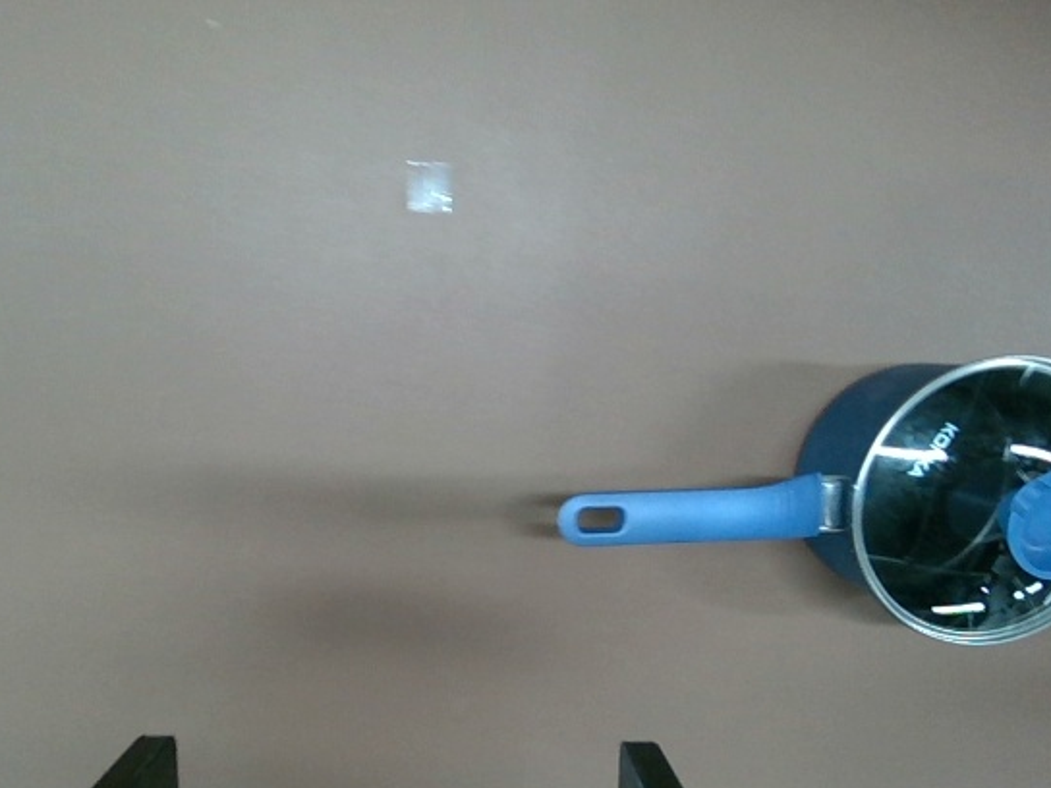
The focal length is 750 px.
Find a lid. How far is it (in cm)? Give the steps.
Location: (976, 435)
Edge pixels: (957, 369), (957, 642)
Size in the image = 642 - 369 = 273 px
Real size ~ 16.0 cm
Distance = focal length * real size / size in the image = 750 * 16.0 / 273 = 44.0 cm
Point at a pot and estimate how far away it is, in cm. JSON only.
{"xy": [926, 491], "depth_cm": 43.3}
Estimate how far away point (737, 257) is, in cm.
48.3
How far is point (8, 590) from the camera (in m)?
0.49
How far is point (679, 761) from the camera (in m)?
0.53
